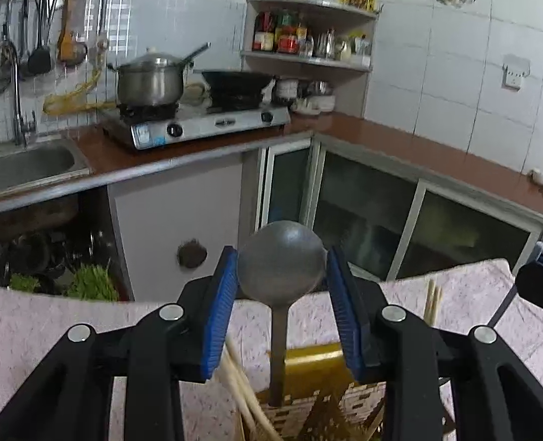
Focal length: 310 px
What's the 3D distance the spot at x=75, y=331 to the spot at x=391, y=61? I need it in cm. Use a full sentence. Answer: The vector from the spot at x=75, y=331 to the spot at x=391, y=61 has a length of 189.1 cm.
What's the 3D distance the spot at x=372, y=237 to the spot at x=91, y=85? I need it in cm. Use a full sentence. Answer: The vector from the spot at x=372, y=237 to the spot at x=91, y=85 has a length of 142.9 cm.
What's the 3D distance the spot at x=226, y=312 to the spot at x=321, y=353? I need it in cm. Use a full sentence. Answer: The vector from the spot at x=226, y=312 to the spot at x=321, y=353 has a length of 12.5 cm.
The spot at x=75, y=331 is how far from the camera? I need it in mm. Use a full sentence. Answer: In camera coordinates, the spot at x=75, y=331 has a depth of 74 mm.
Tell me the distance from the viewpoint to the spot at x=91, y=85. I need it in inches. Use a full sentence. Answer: The z-distance from the camera to the spot at x=91, y=85 is 42.3 in.
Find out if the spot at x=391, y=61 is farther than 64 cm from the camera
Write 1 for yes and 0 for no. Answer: 1
